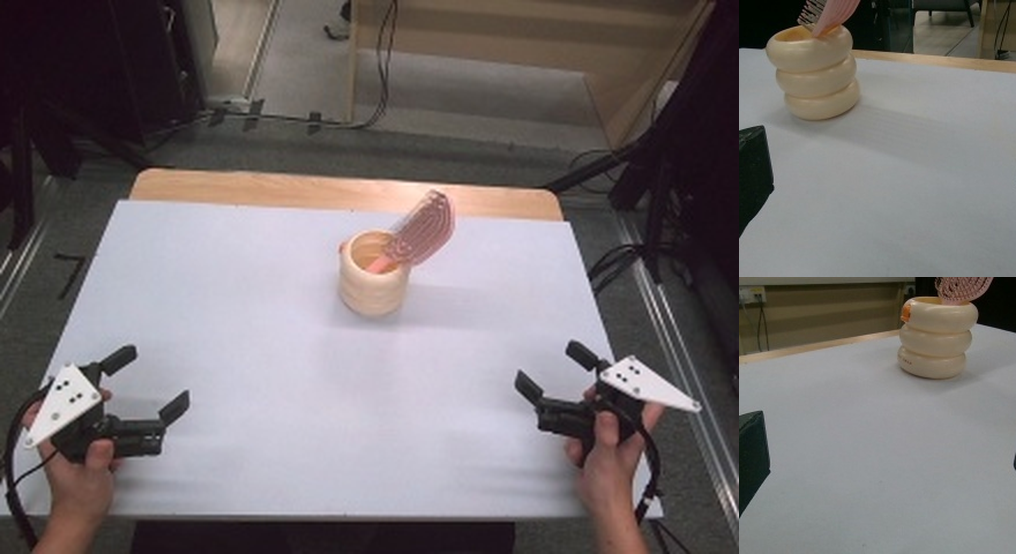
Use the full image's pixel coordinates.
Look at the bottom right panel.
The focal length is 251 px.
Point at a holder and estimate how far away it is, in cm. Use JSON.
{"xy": [937, 338], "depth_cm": 32.7}
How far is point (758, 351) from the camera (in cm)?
150.4
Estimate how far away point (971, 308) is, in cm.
31.8
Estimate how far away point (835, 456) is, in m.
0.218
